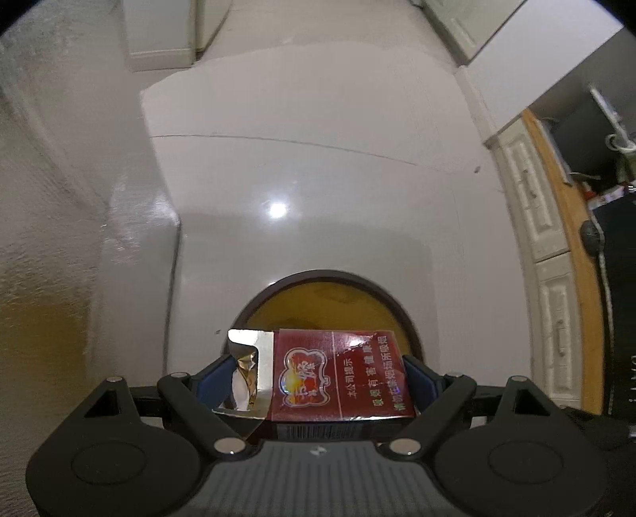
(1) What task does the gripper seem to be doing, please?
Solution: It seems to be dropping an empty packet into a round bin.
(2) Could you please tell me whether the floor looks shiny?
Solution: Yes, it does.
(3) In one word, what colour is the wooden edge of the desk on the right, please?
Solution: Brown
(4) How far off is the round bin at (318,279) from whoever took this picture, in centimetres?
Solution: Depth: 35.4 centimetres.
